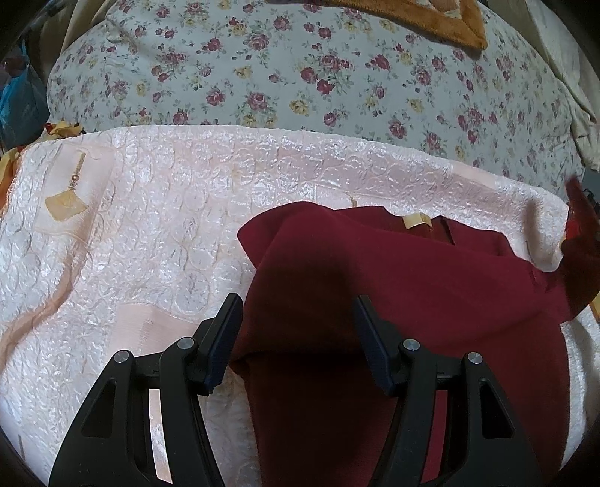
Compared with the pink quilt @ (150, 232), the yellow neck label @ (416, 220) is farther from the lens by 0.053 meters.
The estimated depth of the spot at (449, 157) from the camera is 0.282 meters.
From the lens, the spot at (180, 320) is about 0.151 meters away.
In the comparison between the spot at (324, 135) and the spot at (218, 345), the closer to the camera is the spot at (218, 345).
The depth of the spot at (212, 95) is 0.260 meters.
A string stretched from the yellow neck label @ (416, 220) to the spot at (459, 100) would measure 0.242 meters.
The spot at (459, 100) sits 0.254 meters from the camera.
